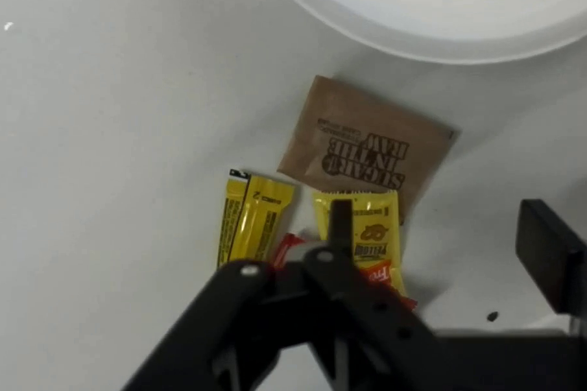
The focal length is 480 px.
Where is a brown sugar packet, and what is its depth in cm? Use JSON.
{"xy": [367, 146], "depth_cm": 20.7}
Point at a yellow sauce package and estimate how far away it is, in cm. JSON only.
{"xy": [266, 200], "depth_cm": 21.5}
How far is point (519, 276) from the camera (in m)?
0.235
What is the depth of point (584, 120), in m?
0.205
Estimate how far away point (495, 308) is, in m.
0.242
